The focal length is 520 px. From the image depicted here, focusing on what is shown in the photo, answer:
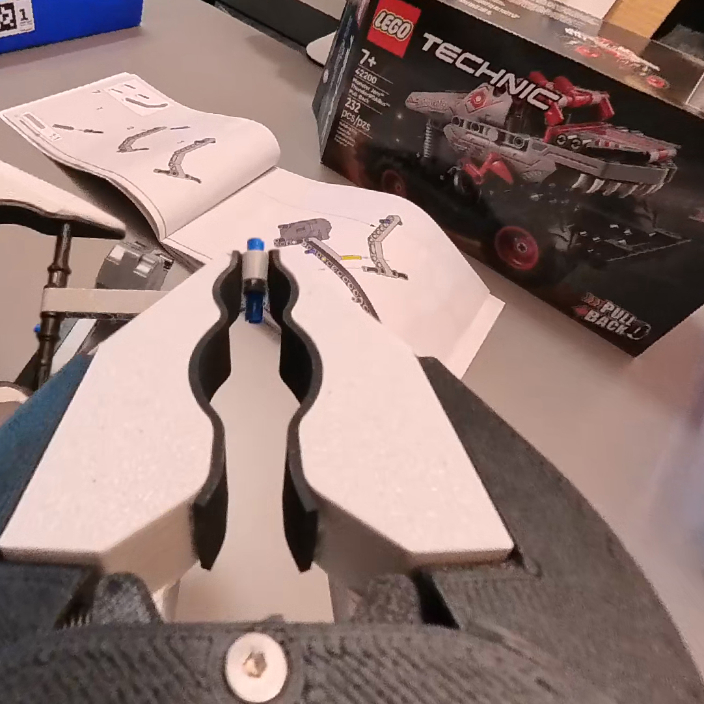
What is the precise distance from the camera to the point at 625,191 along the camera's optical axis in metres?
0.324

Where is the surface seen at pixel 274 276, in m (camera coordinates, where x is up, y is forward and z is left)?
(0.019, 0.122, 0.020)

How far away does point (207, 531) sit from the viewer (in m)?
0.074

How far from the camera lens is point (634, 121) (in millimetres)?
301

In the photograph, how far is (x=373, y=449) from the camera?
0.080m

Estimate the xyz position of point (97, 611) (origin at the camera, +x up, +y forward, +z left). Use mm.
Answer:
(-28, 56, 28)

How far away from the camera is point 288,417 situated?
278 millimetres

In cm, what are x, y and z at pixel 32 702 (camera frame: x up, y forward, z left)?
(-3.1, 4.6, 2.9)

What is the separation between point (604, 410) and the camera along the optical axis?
1.151 ft

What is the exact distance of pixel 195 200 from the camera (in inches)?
12.79

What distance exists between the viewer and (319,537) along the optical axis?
2.94 inches

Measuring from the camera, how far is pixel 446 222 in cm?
39.4
